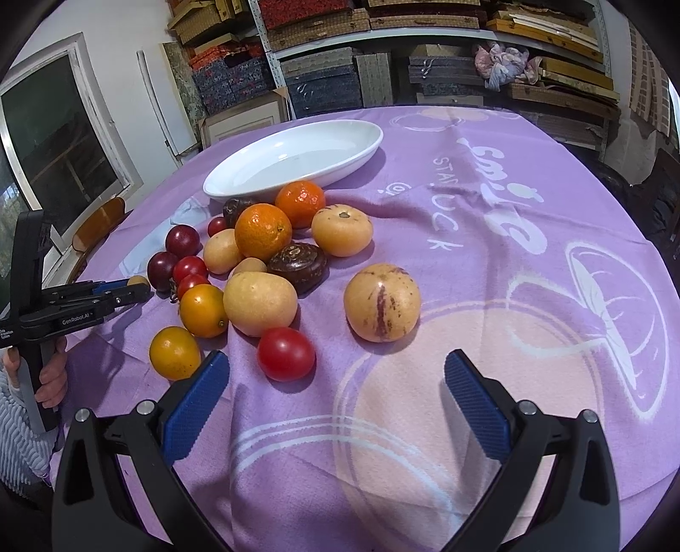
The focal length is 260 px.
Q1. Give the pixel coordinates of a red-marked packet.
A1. Not in the image

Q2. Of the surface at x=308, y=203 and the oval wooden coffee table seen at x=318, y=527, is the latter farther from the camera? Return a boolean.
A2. Not found

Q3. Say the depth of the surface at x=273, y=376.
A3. 13.1 cm

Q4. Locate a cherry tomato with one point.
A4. x=285, y=353

